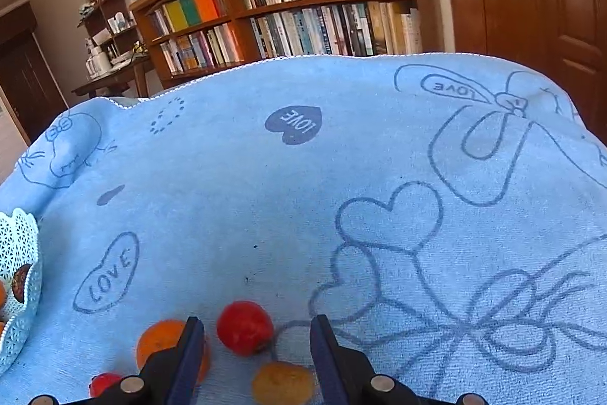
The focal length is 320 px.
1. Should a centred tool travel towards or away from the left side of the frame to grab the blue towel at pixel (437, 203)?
away from
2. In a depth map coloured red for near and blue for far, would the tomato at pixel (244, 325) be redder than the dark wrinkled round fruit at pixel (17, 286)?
yes
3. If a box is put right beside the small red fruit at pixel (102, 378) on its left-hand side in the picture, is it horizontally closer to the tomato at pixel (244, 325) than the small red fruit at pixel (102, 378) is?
no
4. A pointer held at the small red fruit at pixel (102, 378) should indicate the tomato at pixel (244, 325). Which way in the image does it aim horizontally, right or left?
right
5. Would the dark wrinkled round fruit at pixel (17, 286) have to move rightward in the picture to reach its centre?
yes
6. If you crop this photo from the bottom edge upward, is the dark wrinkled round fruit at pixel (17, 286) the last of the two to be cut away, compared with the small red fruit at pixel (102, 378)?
yes
